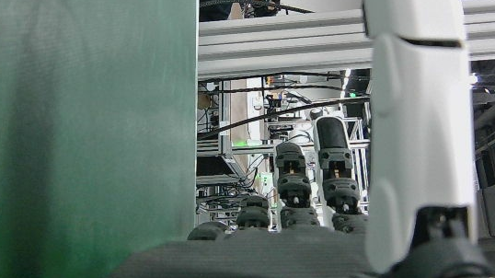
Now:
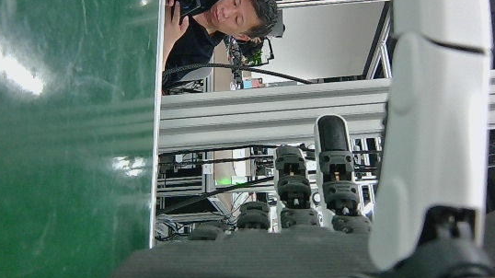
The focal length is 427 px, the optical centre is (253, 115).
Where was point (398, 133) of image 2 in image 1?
on the gripper
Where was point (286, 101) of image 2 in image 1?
[315, 27]
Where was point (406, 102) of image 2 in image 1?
on the gripper
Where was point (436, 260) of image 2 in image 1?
on the gripper
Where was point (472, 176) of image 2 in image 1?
on the gripper
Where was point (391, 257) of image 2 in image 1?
on the gripper
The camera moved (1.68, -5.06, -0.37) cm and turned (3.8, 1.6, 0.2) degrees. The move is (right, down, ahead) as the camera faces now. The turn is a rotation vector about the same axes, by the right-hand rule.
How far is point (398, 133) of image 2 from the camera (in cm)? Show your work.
Match in image 1: it moves with the camera, so can't triangulate
Depth by eye ≈ 7.2 cm
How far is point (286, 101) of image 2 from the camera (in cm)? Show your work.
Match in image 1: (315, 27)
Lens distortion: small
Corrected for the turn = (315, 27) rotated by (-3.8, -1.6, -0.2) degrees = (302, 56)
Disparity in y = 56 - 101 = -45 px
Pixels from centre = 56 - 115 = -59 px
Depth = (focal length × move down - pixels from centre × move ahead) / disparity = (427 × (-5.06) - (-59) × (-0.37)) / (-45) = (-2160.62 - 21.83) / (-45) = -2182.45 / (-45) = 48.5 cm
